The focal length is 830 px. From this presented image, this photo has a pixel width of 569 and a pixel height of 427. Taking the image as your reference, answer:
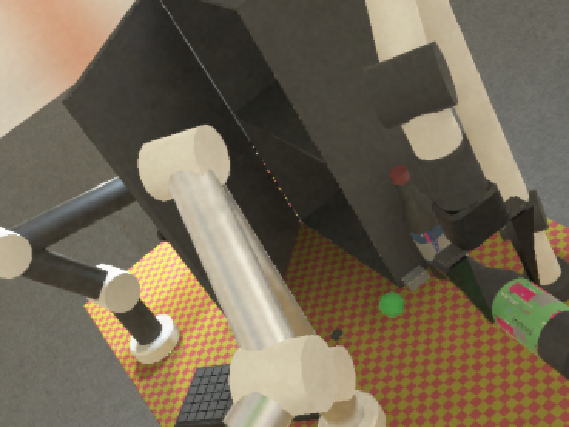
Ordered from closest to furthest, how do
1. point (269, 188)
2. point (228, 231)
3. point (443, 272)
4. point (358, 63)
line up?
point (443, 272) → point (228, 231) → point (358, 63) → point (269, 188)

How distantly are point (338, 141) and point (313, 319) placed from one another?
1.253 feet

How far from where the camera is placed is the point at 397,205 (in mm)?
1427

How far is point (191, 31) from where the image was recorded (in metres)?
1.52

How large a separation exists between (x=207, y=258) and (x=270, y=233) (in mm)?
714

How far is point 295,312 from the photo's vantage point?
1.16 m

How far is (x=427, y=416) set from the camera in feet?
4.15

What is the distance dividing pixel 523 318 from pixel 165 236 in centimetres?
68.1

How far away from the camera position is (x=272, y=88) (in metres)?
1.62

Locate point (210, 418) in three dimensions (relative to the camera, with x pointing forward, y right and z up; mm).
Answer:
(1461, -127, -352)

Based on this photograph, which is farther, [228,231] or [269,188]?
[269,188]

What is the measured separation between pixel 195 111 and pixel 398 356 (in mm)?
560

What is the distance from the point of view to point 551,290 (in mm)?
1281

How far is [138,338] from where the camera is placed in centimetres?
166.2

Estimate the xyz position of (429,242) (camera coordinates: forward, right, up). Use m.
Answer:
(1.404, 0.244, -0.049)

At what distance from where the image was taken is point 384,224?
1427mm
